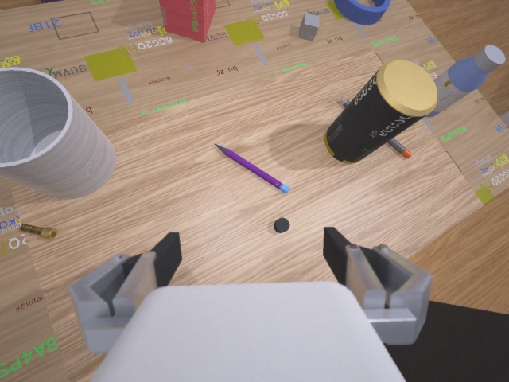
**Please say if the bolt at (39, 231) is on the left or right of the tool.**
left

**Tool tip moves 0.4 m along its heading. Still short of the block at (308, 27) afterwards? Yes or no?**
no

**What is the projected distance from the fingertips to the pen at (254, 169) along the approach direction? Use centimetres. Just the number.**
15.2

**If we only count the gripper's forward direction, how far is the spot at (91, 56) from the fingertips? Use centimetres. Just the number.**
20.4

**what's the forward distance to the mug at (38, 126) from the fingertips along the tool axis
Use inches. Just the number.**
4.7

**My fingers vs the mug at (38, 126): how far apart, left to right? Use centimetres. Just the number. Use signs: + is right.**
-23.3

